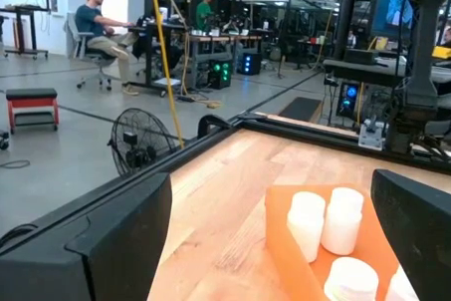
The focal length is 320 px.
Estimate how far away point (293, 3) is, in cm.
536.3
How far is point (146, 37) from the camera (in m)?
4.442
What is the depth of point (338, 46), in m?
1.343
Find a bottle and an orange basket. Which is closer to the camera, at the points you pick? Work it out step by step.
Bottle: at (304, 222), depth: about 33.9 cm
Orange basket: at (302, 275), depth: about 29.3 cm
Comparison: 29.3 < 33.9
Answer: orange basket
